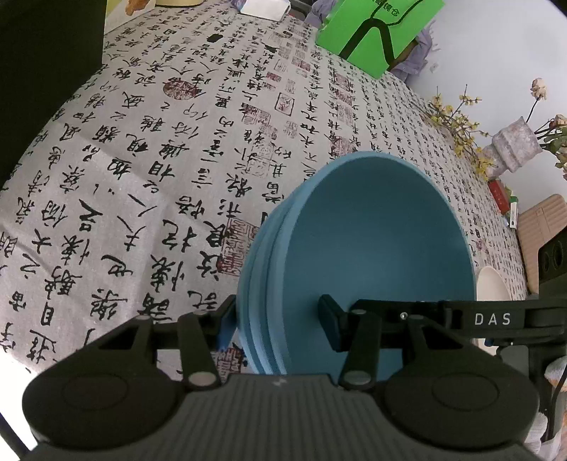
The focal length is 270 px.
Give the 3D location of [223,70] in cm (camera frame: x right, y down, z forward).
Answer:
(-7.9, -22.9, 31.0)

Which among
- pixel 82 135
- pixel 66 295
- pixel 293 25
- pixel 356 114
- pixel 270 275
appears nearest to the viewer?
pixel 270 275

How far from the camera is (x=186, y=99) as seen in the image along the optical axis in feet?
0.855

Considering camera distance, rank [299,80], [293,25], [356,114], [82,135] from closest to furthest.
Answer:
1. [82,135]
2. [299,80]
3. [356,114]
4. [293,25]

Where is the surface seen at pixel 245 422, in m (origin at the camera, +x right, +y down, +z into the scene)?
(-0.007, 0.039, 0.045)

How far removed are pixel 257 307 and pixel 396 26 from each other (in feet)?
2.139

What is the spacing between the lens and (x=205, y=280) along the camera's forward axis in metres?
0.197

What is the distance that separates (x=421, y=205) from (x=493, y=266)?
0.503 meters

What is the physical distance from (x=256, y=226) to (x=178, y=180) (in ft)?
0.268

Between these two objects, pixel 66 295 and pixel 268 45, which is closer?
pixel 66 295

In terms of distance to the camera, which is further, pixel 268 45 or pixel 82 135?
pixel 268 45

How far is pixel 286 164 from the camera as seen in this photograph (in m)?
0.283

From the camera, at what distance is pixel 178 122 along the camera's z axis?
0.798ft

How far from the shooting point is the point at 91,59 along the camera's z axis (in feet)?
0.633

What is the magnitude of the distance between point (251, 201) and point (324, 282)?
0.371 feet

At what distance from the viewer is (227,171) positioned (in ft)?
0.799

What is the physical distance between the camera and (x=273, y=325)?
0.282 feet

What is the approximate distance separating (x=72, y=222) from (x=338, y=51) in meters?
0.622

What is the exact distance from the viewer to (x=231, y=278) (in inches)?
8.10

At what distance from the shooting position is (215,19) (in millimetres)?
374

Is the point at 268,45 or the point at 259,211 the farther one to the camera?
the point at 268,45

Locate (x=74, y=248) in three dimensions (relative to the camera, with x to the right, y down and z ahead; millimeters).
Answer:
(-157, 9, 157)

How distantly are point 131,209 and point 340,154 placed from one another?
0.262 meters
